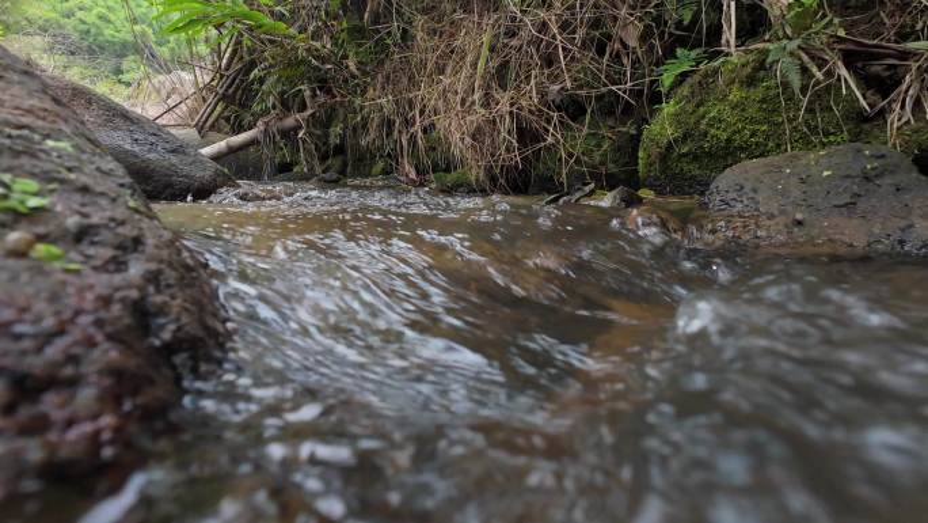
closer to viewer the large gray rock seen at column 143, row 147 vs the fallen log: The large gray rock.
